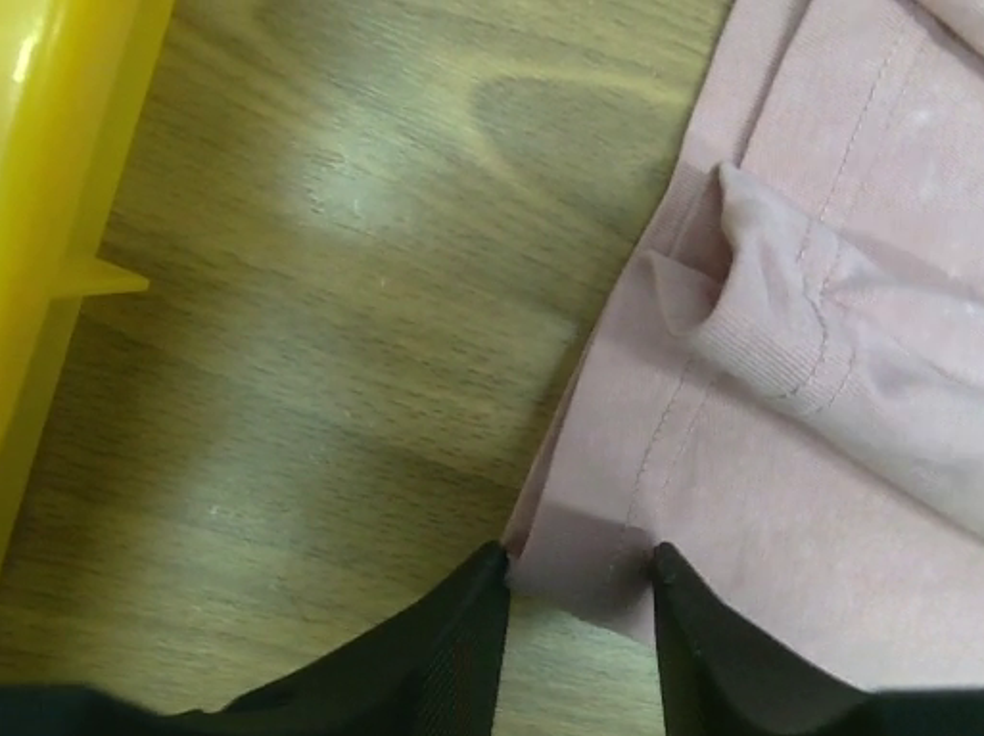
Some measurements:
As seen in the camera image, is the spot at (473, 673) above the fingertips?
No.
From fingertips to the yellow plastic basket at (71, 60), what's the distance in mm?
Approximately 108 mm.
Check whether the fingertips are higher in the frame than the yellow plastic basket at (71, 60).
No.
